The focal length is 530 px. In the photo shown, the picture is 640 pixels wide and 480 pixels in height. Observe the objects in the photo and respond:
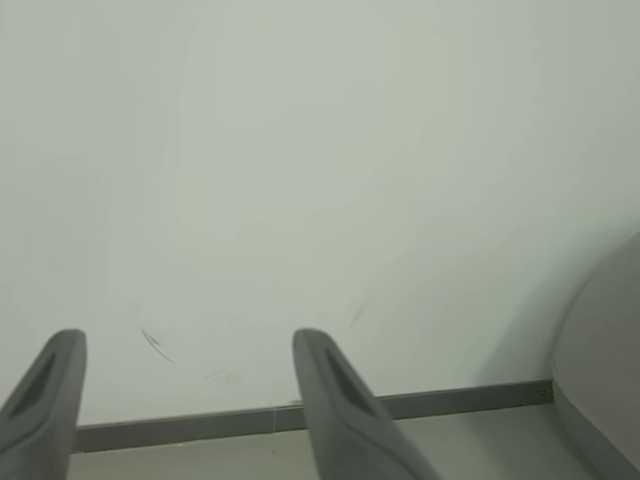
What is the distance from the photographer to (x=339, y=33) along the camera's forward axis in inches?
20.78

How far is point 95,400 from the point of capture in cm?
64.4

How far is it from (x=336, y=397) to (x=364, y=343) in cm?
64.5

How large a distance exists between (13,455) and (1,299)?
1.906ft

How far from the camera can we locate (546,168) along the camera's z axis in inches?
25.99

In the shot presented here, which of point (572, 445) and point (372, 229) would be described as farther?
point (572, 445)

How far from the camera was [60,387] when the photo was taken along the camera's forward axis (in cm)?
7.8

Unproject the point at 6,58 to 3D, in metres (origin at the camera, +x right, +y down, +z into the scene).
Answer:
(-0.288, -0.172, 0.446)

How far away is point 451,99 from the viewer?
1.935 feet

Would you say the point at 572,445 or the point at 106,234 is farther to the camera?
the point at 572,445

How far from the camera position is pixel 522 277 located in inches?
28.92

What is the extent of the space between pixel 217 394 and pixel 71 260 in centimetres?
27.8

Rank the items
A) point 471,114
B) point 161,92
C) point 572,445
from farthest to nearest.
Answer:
point 572,445, point 471,114, point 161,92

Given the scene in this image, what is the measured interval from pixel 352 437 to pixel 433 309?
0.659 m

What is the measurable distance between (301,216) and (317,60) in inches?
6.55

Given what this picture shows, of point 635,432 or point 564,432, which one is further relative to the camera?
point 564,432

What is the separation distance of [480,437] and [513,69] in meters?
0.495

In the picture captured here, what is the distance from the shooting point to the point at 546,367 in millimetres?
834

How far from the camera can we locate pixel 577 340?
27.38 inches

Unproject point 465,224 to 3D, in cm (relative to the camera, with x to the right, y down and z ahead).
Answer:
(16.5, -1.6, 67.1)

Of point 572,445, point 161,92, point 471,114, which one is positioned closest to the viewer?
point 161,92

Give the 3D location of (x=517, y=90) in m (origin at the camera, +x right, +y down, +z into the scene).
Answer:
(0.197, -0.152, 0.605)

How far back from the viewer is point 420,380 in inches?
30.81
